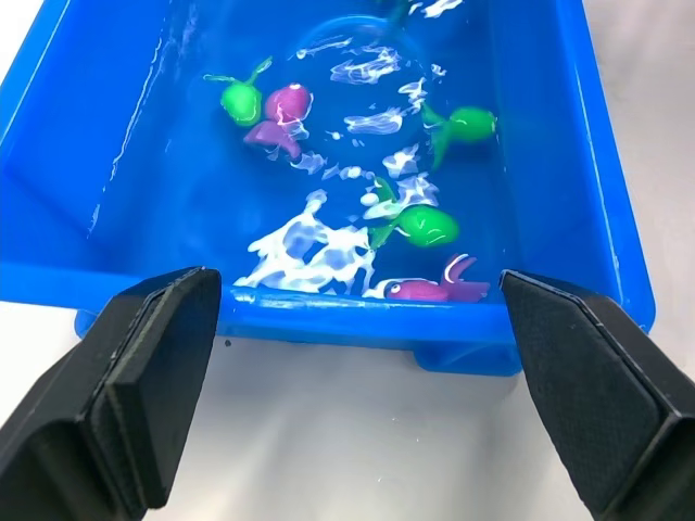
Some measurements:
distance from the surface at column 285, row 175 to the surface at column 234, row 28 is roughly 9.4 cm
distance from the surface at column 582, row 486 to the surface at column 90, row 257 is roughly 16.4 cm
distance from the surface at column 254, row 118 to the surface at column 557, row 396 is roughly 16.2 cm
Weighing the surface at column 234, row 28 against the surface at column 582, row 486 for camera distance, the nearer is the surface at column 582, row 486.
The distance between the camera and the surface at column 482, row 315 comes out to 10.3 cm.
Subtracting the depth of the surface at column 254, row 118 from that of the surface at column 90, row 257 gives -3.0 cm.
